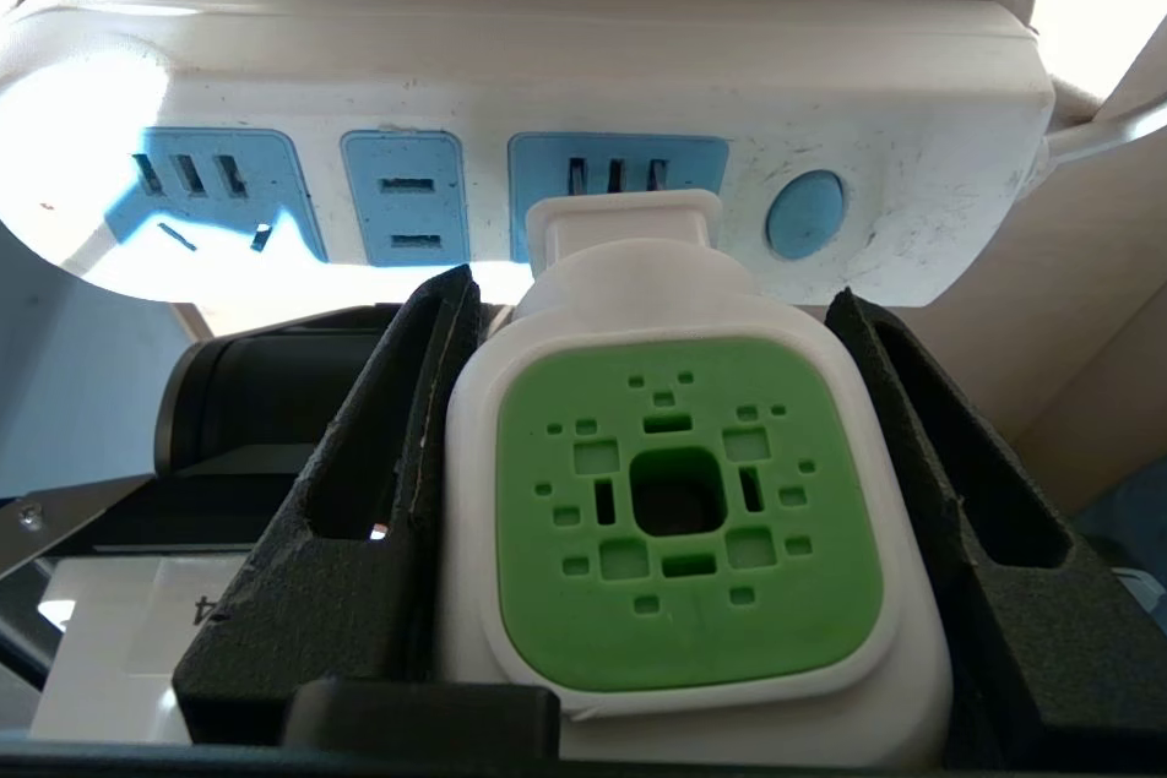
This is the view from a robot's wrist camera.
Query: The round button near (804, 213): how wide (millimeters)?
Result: 17
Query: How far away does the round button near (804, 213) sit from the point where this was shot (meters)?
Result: 0.174
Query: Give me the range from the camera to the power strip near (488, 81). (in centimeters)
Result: 15.1
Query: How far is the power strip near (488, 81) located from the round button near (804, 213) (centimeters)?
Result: 7.4
